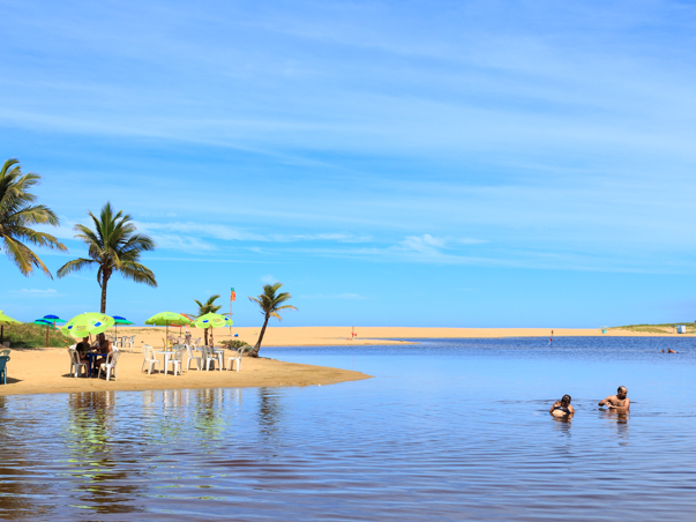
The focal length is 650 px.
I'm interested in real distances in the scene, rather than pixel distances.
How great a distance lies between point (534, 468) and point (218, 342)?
2227 inches

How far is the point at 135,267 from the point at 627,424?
35.0 meters

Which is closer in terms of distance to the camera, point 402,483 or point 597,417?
point 402,483

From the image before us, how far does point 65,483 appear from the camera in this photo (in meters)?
9.06

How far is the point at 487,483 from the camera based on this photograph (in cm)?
929

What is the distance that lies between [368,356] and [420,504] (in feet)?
178

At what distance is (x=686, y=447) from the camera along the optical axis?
12755 mm

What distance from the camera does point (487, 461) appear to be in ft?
36.4

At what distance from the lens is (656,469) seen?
10.5 metres

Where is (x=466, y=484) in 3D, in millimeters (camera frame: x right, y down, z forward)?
(1704, 3201, 9239)

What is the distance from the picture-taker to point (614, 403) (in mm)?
18551

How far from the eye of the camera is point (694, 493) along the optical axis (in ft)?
28.4

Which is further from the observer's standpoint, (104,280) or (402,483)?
(104,280)

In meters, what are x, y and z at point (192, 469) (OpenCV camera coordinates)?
(-2.41, 3.24, 10.18)

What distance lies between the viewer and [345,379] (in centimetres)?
3194

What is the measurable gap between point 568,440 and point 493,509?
6.76 meters

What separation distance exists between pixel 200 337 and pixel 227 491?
2647 inches

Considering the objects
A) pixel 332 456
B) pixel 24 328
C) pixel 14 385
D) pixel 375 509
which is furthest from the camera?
pixel 24 328

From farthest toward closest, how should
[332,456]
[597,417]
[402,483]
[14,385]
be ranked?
[14,385] > [597,417] > [332,456] > [402,483]

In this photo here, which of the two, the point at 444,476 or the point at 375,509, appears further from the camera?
the point at 444,476

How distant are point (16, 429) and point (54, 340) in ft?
95.7

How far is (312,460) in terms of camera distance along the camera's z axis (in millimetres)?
11082

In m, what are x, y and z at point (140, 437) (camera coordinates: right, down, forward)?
(-4.24, 3.61, 13.47)
